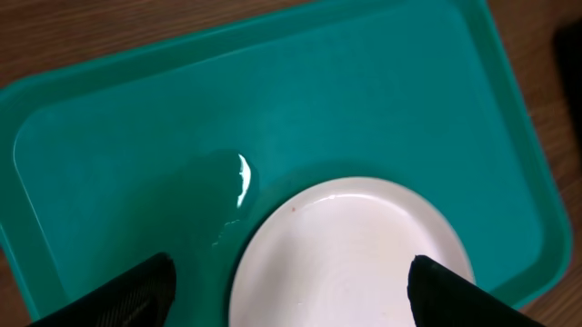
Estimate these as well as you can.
Query: To bring the turquoise tray @ <166, 137> to the round white plate @ <334, 248>, is the motion to the right or to the left in the image?
Result: right
Query: The round white plate @ <334, 248> won't move. To reach it, does the turquoise tray @ <166, 137> go up or down in the image?
Result: down
